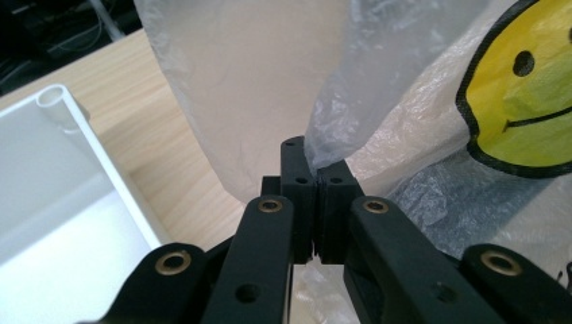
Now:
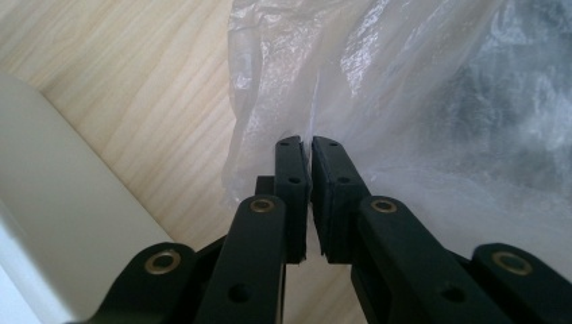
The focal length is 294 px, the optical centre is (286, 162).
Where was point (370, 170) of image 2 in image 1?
hidden
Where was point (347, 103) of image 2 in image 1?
hidden
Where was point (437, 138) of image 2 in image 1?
hidden
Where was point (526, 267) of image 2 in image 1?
on the gripper
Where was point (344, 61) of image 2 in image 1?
hidden
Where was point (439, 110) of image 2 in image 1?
hidden
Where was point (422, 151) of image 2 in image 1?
hidden
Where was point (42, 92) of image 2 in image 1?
[130, 174]
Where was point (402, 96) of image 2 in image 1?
hidden
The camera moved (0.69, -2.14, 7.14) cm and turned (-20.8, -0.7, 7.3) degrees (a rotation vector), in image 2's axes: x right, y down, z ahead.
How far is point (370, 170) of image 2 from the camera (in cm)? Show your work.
Match in image 1: hidden, so can't triangulate
Estimated depth ≈ 12.5 cm
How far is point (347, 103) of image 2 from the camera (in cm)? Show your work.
Match in image 1: hidden, so can't triangulate
Estimated depth ≈ 12.9 cm
